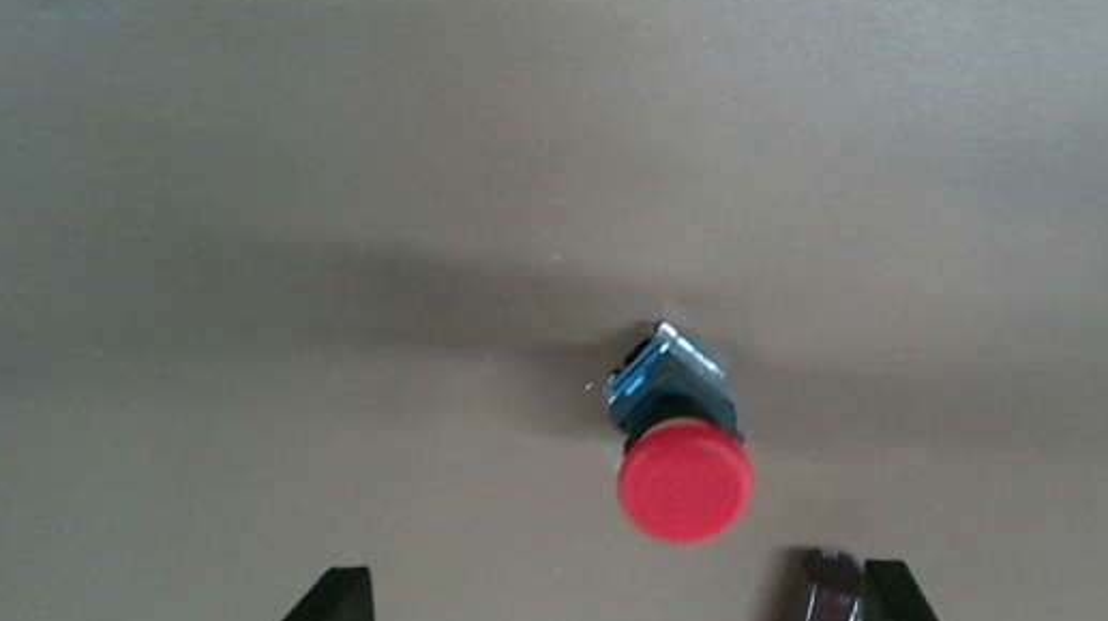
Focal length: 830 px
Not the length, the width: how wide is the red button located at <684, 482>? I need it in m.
approx. 0.037 metres

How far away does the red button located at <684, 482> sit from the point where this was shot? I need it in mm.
approx. 228 millimetres

